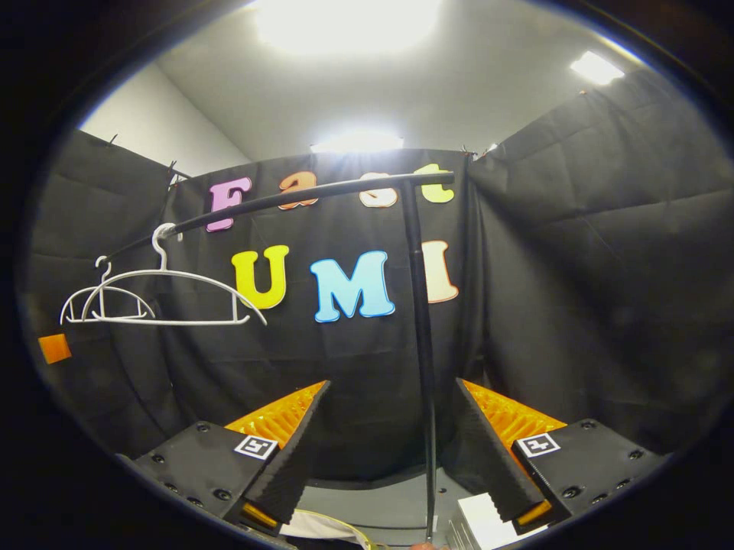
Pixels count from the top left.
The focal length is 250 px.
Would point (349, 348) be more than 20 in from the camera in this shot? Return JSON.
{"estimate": true}
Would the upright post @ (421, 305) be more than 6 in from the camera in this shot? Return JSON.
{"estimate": true}
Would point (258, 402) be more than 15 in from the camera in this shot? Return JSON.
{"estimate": true}
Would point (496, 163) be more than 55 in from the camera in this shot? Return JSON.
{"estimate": false}
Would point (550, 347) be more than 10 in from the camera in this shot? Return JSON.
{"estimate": true}
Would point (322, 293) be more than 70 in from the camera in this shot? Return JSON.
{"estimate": false}
